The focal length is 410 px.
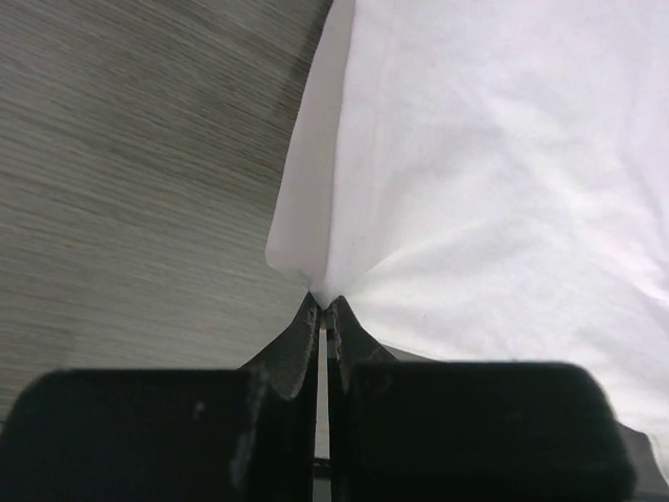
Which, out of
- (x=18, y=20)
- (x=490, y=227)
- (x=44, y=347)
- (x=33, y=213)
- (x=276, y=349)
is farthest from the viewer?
(x=490, y=227)

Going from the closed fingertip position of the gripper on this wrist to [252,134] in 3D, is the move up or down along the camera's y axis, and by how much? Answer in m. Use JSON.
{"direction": "up", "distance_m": 0.075}

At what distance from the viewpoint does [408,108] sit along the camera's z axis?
0.692 feet

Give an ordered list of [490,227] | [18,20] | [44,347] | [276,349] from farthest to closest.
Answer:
[490,227] > [44,347] > [18,20] > [276,349]

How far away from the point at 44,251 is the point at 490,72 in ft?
0.781

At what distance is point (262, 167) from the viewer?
20.2 centimetres

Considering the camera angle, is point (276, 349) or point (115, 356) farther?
point (115, 356)

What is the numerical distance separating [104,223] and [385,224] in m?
0.141

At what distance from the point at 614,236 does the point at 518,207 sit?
8.9 centimetres

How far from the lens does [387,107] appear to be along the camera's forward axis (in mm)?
208

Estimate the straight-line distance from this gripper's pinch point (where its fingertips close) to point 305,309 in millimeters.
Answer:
23

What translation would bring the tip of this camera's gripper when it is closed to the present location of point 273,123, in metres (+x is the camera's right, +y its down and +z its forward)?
(-0.026, -0.080, 0.046)

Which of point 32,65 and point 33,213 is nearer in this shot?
point 32,65

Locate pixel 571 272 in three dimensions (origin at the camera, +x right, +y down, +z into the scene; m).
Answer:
(0.164, 0.013, 0.284)

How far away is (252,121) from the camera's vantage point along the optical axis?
0.193m

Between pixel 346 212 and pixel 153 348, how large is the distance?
5.10 inches

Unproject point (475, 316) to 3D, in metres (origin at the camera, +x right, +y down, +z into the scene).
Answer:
(0.092, 0.042, 0.270)

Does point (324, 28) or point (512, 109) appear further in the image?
point (512, 109)

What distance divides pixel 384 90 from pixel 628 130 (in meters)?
0.163

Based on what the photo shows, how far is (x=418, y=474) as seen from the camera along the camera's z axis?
0.030 meters

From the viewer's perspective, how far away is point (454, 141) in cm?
22.4

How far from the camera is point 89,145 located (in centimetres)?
17.7

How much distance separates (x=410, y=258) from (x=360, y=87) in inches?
3.85

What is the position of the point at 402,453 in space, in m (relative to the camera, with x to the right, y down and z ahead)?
(0.005, 0.016, 0.032)

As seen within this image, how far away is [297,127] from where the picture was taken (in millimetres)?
199

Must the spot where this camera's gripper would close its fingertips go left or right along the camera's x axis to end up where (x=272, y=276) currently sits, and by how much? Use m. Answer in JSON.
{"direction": "left", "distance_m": 0.032}

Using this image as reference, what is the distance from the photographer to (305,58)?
0.188m
